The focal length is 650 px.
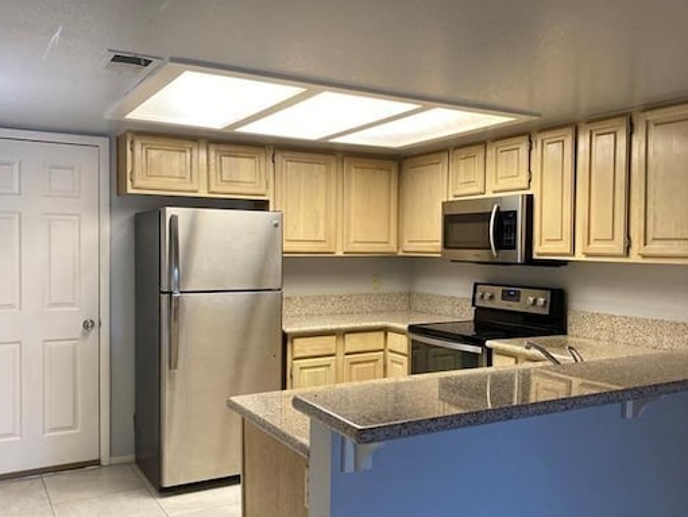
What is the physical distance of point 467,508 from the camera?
1.70 metres

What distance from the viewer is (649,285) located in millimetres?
3334

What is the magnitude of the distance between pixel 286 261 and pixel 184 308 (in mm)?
1121

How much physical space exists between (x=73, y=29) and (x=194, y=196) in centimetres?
195

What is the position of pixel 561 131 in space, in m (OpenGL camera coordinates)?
(1.13, 0.66, -3.37)

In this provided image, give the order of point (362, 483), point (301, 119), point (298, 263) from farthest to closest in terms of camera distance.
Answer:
point (298, 263) > point (301, 119) > point (362, 483)

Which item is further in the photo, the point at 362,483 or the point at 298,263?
the point at 298,263

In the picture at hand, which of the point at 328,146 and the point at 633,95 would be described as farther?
the point at 328,146

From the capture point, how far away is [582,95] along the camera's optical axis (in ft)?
8.98

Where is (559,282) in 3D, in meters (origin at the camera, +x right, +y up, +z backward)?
(1.29, -0.15, -3.87)

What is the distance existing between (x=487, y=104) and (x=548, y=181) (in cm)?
79

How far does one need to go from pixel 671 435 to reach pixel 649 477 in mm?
164

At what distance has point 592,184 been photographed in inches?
127

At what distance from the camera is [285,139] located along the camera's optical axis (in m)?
3.90

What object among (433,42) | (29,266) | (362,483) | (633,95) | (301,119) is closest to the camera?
(362,483)

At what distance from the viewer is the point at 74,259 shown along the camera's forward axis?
4.04 meters

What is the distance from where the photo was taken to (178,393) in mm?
3671

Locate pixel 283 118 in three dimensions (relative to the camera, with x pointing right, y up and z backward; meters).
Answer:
(-0.29, 0.69, -3.24)

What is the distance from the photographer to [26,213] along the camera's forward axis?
3903 mm

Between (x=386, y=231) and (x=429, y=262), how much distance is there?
22.1 inches

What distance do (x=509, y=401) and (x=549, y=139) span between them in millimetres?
2206

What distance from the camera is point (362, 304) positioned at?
16.3 feet

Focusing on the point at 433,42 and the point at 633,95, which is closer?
the point at 433,42
